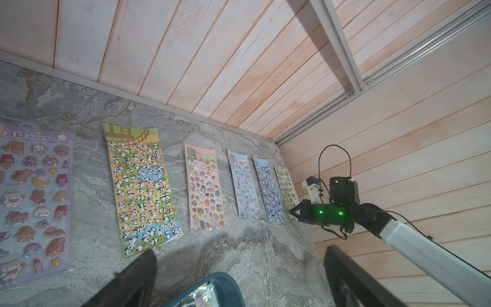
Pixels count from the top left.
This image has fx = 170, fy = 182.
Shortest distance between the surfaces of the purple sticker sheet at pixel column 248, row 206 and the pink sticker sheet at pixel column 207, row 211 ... 6.0 cm
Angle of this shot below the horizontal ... 34°
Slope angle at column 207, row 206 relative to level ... 2°
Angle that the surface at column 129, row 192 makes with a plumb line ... 83°
